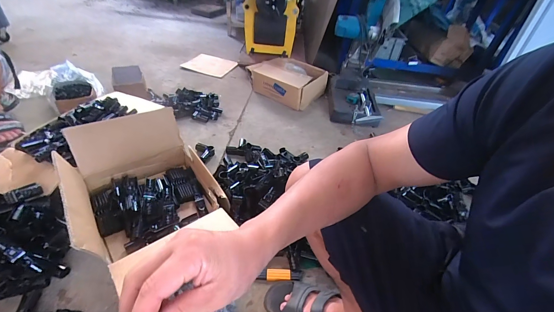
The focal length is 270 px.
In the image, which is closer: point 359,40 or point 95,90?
point 95,90

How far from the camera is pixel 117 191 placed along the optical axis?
2.698 ft

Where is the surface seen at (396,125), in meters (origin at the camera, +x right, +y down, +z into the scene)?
(0.736, -0.188, 1.640)

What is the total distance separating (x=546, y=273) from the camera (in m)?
0.211

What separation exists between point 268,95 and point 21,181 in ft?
3.468

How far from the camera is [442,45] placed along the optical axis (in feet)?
6.224

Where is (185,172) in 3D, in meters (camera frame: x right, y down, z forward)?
(-0.321, 0.059, 0.940)

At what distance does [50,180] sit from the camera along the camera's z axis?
779mm

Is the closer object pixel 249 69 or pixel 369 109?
pixel 369 109

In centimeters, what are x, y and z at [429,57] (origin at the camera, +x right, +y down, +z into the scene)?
(107.8, -69.6, 188.5)

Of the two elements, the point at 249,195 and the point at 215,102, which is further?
the point at 215,102

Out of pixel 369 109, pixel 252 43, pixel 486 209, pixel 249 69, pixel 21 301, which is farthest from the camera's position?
pixel 252 43

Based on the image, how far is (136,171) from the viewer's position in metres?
0.868

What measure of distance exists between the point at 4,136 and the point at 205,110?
83.0 cm

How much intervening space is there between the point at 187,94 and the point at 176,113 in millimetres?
144

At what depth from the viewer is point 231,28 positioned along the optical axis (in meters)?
2.384

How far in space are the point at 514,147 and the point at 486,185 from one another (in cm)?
4.9

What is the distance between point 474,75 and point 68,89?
2659mm

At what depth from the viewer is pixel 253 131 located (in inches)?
49.24

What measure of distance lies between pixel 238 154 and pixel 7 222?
27.74 inches

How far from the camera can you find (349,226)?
45.6cm

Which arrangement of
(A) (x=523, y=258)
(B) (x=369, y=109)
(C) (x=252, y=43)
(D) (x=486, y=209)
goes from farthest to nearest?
(C) (x=252, y=43) → (B) (x=369, y=109) → (D) (x=486, y=209) → (A) (x=523, y=258)

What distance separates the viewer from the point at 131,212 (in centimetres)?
76.8
